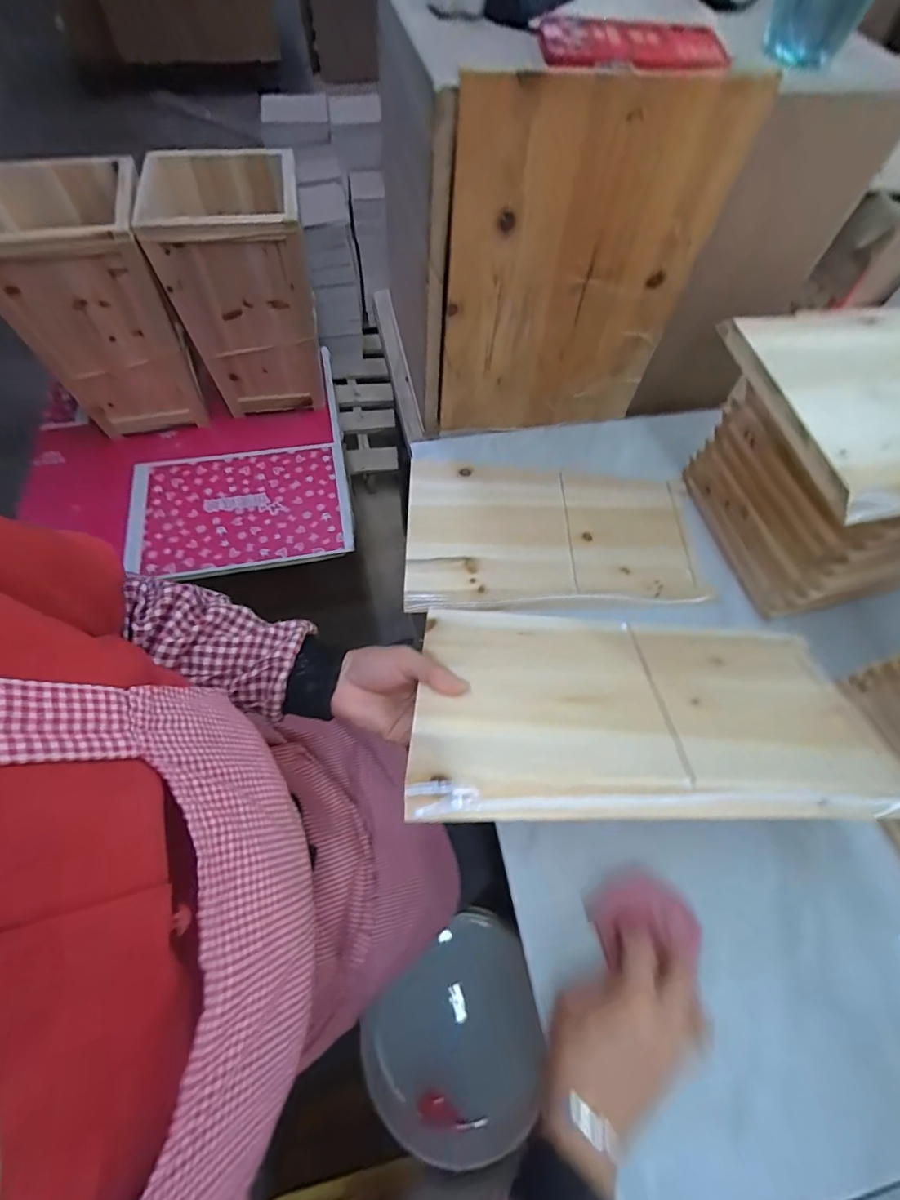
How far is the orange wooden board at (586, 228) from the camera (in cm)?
54.8
